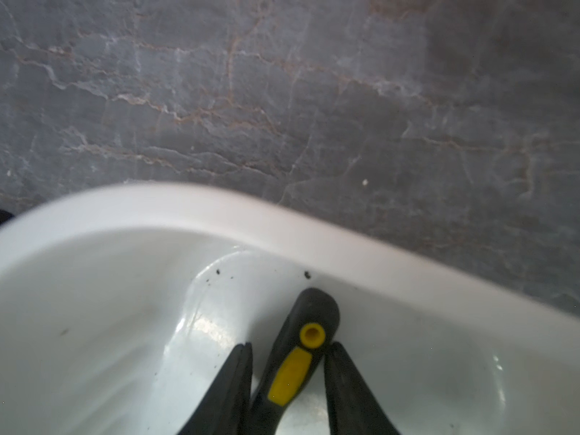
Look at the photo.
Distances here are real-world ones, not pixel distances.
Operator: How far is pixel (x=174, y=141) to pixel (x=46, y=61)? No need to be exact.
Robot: 65 mm
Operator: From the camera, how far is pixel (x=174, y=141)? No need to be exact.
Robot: 99 mm
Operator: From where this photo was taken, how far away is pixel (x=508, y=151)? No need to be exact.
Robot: 89 mm
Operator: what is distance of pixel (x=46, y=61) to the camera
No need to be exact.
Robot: 102 mm
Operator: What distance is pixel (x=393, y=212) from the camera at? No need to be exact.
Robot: 94 mm
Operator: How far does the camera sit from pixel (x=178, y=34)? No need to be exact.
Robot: 97 mm
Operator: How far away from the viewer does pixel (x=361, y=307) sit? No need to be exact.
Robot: 92 mm
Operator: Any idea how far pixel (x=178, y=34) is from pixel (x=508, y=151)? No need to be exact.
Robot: 133 mm
